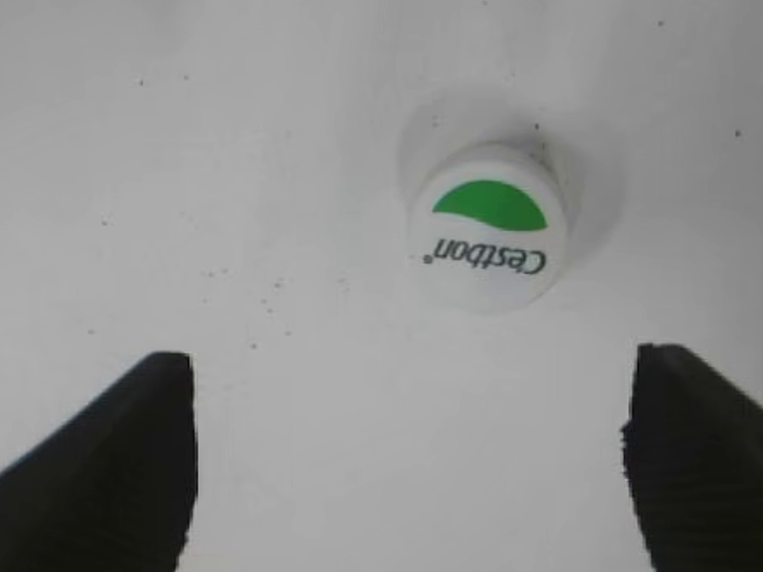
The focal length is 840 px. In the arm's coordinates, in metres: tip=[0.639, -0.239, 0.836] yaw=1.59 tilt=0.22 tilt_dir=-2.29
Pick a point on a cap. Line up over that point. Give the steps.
Cap: pixel (488, 223)
Spot straight below the gripper: (448, 301)
Error right in the picture ≈ 0.007 m
Error up in the picture ≈ 0.016 m
Picture right, in the arm's axes = (cos(yaw), sin(yaw)) = (cos(1.59), sin(1.59)) = (-0.019, 1.000)
Picture up, in the arm's axes = (-sin(yaw), cos(yaw)) = (-1.000, -0.019)
Move = error right · picture right + error up · picture up = 0.007 · (-0.019, 1.000) + 0.016 · (-1.000, -0.019) = (-0.016, 0.007) m
Target = tip + move = (0.639, -0.239) + (-0.016, 0.007) = (0.623, -0.232) m
Distance to move = √((-0.016)² + 0.007²) = 0.017 m
Already lined up (within 0.02 m)? 0.017 < 0.02, so yes
